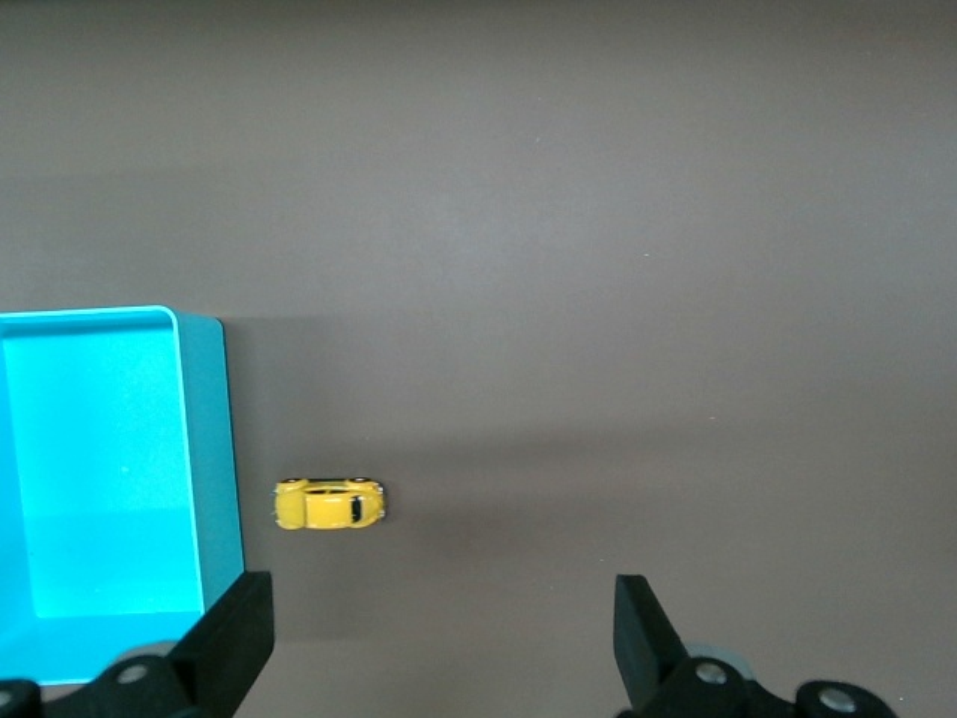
Q1. The cyan tray at (x=213, y=449), left of the hand or right of it?
A1. left

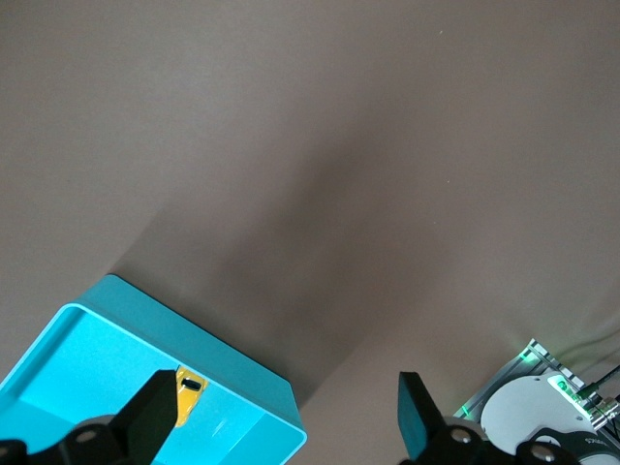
Q2. The yellow beetle car at (x=188, y=396), left of the hand or right of it?
A2. left

